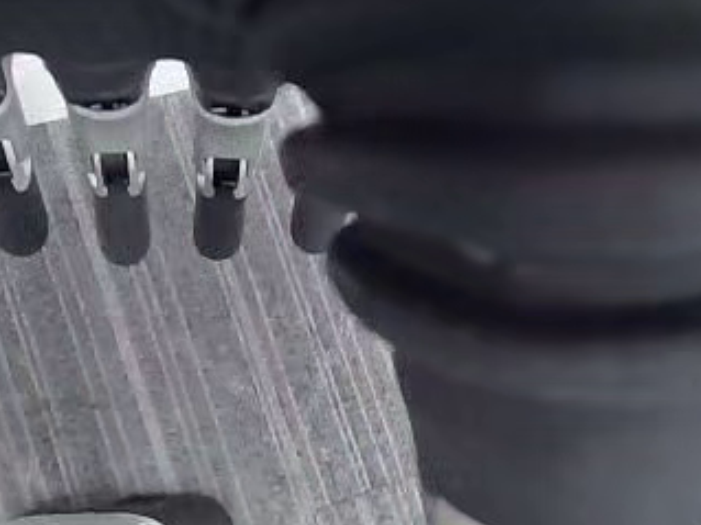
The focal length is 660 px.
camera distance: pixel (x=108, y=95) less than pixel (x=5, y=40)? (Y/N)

N

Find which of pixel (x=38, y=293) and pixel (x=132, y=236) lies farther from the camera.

That would be pixel (x=38, y=293).

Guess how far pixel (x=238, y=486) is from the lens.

The depth is 55.1cm.

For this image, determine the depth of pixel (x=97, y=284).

It's roughly 53.5cm from the lens.

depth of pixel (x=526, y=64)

Around 4.9cm.

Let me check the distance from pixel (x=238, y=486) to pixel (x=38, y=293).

About 23.5cm, straight-line.

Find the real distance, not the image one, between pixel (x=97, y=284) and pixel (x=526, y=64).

Close to 53.6cm.

